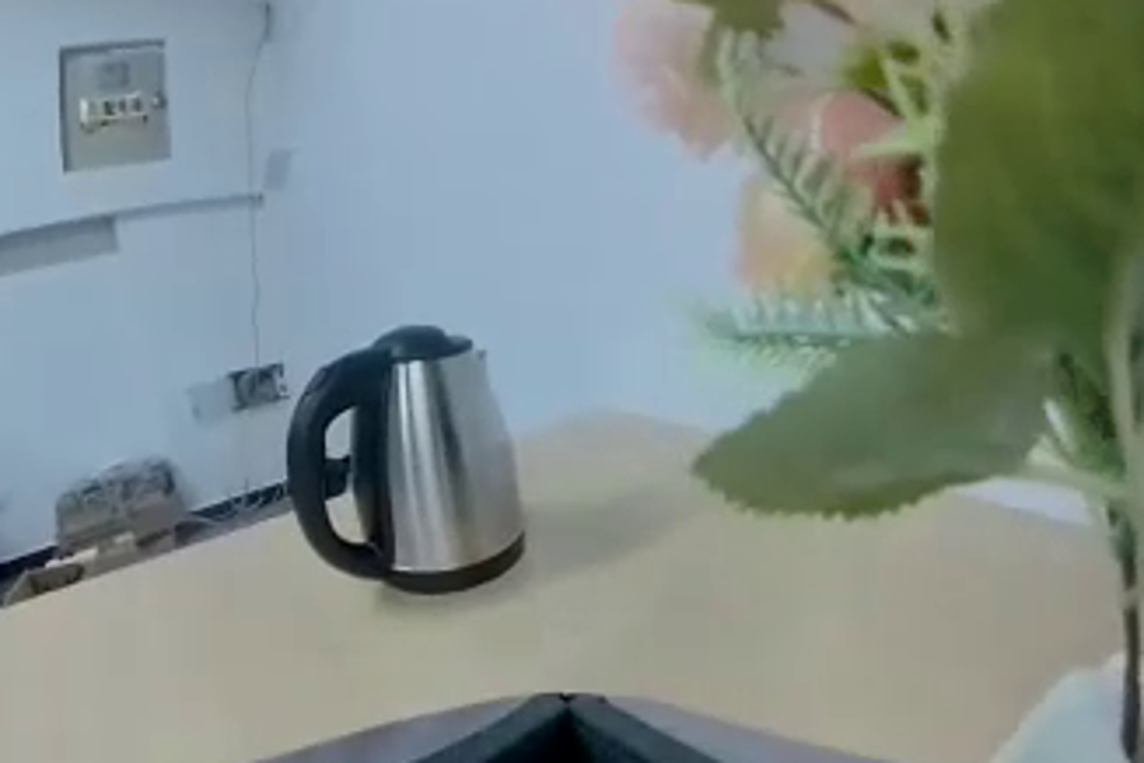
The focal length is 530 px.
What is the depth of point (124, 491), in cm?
183.8
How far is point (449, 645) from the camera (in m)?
0.381
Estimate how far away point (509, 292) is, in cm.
106.5
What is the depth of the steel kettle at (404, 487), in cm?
44.1
